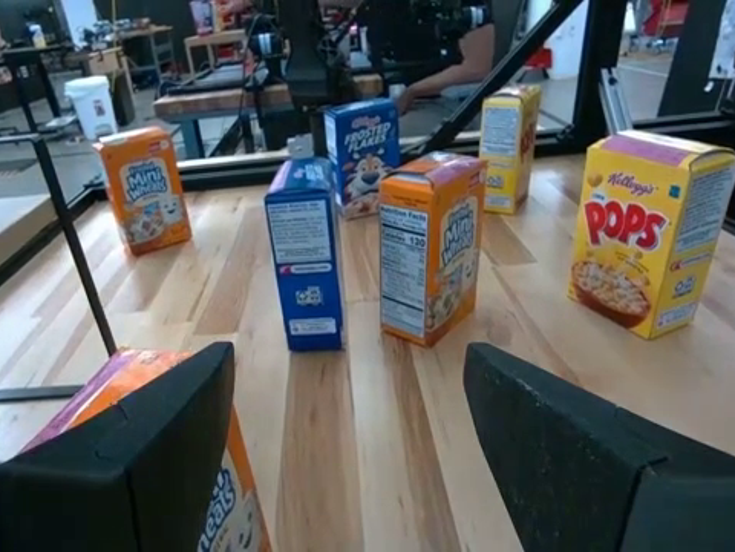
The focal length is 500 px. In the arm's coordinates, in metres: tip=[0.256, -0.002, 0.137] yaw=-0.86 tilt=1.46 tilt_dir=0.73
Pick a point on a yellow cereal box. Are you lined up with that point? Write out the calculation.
Yellow cereal box: pixel (660, 178)
Spot straight below the gripper: below the picture
Error right in the picture: about 0.199 m
Error up in the picture: about 0.208 m
Picture right, in the arm's axes = (cos(yaw), sin(yaw)) = (cos(-0.86), sin(-0.86)) = (0.652, -0.758)
Picture up, in the arm's axes = (-sin(yaw), cos(yaw)) = (0.758, 0.652)
Move = error right * picture right + error up * picture up = 0.199 * (0.652, -0.758) + 0.208 * (0.758, 0.652) = (0.287, -0.015) m
Goal = tip + move = (0.256, -0.002) + (0.287, -0.015) = (0.543, -0.017) m
Distance to move = sqrt(0.287^2 + (-0.015)^2) = 0.287 m
Lined up (within 0.02 m)? 0.287 >= 0.02, so no
